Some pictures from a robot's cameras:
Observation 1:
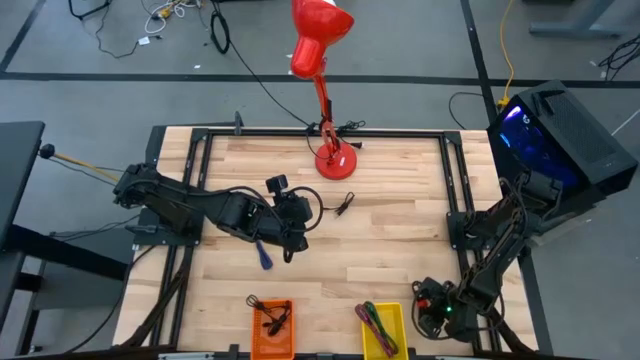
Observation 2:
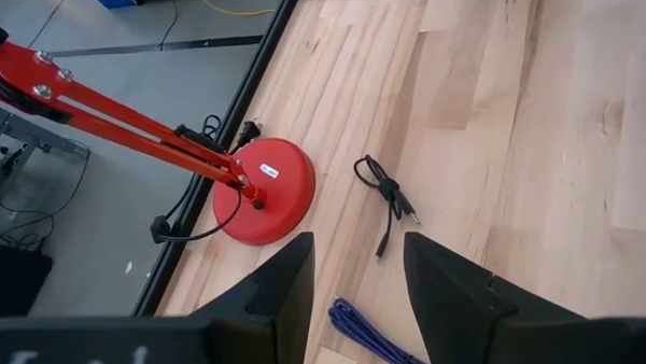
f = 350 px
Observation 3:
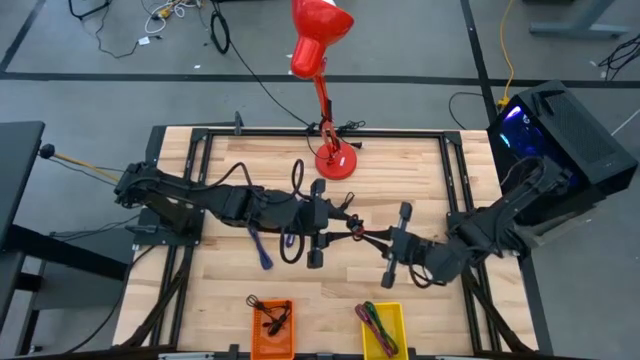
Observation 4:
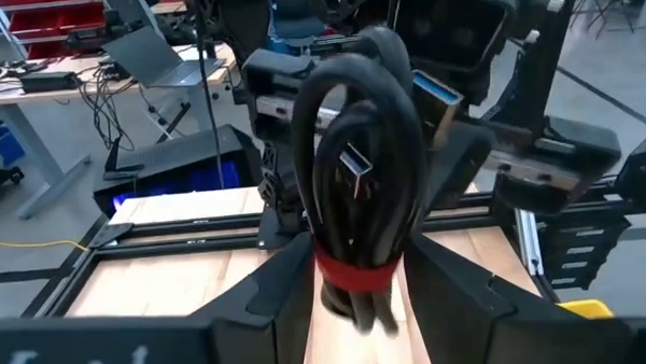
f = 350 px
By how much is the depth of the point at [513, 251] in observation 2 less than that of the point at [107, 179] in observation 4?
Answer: 884 millimetres
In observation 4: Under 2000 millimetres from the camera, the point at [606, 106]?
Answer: no
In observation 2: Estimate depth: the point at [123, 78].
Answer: around 2716 millimetres
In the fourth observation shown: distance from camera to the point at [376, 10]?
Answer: around 247 millimetres
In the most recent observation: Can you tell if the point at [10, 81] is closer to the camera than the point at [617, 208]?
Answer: no
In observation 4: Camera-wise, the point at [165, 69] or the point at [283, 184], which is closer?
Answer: the point at [283, 184]
